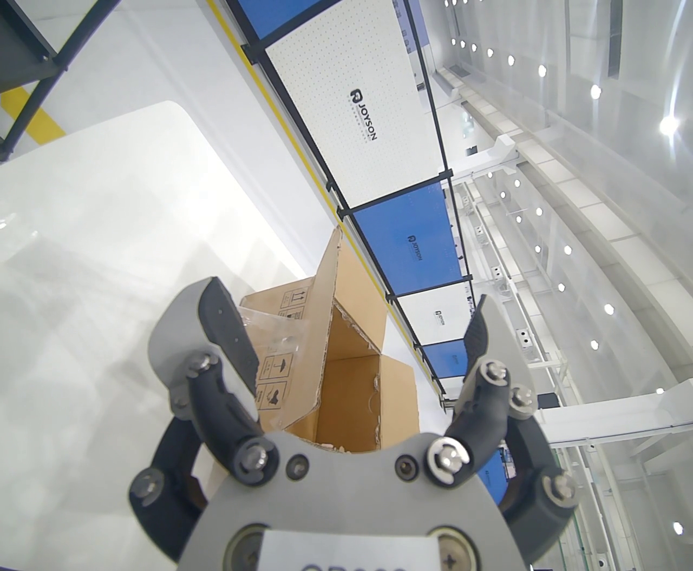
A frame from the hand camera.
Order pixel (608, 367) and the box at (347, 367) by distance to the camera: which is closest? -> the box at (347, 367)
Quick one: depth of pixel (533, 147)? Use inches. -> 214.2 inches
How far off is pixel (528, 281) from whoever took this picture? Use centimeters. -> 607.2 centimeters
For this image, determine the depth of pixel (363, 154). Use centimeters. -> 236.9 centimeters
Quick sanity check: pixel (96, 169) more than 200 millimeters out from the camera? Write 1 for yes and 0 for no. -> 1
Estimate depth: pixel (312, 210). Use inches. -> 91.8 inches
